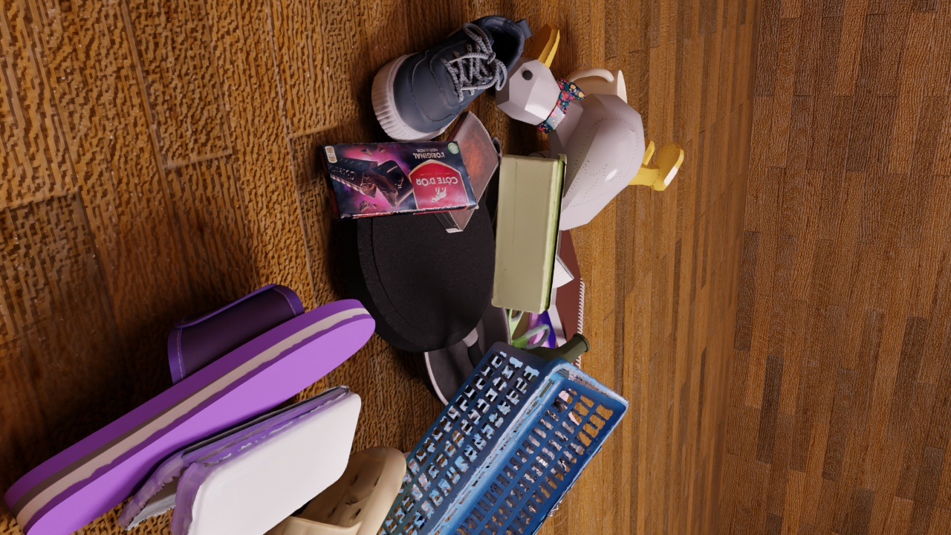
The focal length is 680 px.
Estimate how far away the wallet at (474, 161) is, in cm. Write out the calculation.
Opposite edges: (473, 112), (451, 233)
Physical size across the line of sight: about 13.2 cm
Size in pixels = sqrt((473 - 451)^2 + (233 - 112)^2) = 123 px
Depth = focal length * physical size / size in pixels = 680 * 13.2 / 123 = 73.0 cm
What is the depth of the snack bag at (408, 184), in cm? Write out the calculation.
Opposite edges: (327, 182), (467, 172)
Physical size across the line of sight: about 13.5 cm
Size in pixels = sqrt((467 - 327)^2 + (182 - 172)^2) = 140 px
Depth = focal length * physical size / size in pixels = 680 * 13.5 / 140 = 65.6 cm
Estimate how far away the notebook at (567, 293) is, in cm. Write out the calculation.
Opposite edges: (567, 230), (561, 342)
Physical size across the line of sight: about 17.6 cm
Size in pixels = sqrt((567 - 561)^2 + (342 - 230)^2) = 112 px
Depth = focal length * physical size / size in pixels = 680 * 17.6 / 112 = 106.9 cm
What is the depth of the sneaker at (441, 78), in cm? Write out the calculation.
Opposite edges: (374, 114), (530, 35)
Physical size across the line of sight: about 18.4 cm
Size in pixels = sqrt((530 - 374)^2 + (114 - 35)^2) = 175 px
Depth = focal length * physical size / size in pixels = 680 * 18.4 / 175 = 71.5 cm
